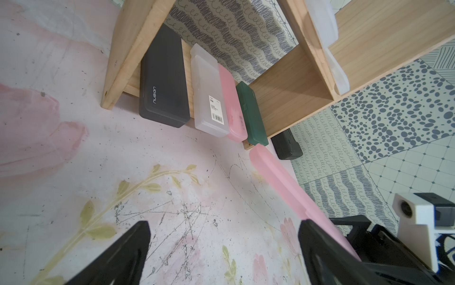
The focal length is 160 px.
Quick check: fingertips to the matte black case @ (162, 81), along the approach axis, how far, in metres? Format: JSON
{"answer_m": 0.188}
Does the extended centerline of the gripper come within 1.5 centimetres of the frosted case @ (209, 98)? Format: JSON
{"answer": false}
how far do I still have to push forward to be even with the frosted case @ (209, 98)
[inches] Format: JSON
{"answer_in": 9.9}
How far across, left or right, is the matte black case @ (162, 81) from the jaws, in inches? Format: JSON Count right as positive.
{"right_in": -3.6}
